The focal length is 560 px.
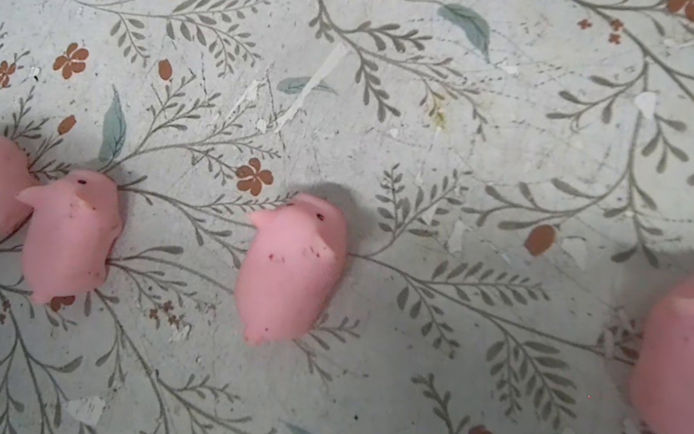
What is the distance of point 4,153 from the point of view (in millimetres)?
209

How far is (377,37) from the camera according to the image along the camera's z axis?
21.5 cm

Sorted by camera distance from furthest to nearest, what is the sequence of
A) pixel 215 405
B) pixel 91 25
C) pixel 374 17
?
pixel 91 25 → pixel 374 17 → pixel 215 405

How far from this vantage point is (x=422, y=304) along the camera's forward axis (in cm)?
19.2

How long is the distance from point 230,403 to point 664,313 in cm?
13.4

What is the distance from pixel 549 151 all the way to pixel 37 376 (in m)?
0.20

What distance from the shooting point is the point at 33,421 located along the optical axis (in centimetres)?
20.5

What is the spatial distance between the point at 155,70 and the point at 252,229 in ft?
0.26

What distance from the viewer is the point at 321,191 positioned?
20.6 centimetres

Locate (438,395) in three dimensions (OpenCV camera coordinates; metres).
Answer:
(0.027, 0.052, 0.186)

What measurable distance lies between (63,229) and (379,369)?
0.12 metres

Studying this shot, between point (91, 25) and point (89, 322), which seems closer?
point (89, 322)

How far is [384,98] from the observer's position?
0.21 m

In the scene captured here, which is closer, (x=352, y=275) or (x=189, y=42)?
(x=352, y=275)

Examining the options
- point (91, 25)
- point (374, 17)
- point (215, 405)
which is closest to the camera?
point (215, 405)

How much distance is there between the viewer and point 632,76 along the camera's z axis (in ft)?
0.65

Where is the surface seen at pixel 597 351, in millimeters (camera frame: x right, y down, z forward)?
(74, 37, 182)

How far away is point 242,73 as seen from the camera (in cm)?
22.1

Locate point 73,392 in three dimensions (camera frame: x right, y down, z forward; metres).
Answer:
(-0.102, 0.061, 0.204)

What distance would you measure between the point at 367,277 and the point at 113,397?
10.1 cm

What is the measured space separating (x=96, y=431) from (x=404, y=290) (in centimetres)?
12.0

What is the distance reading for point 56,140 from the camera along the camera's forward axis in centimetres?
22.9
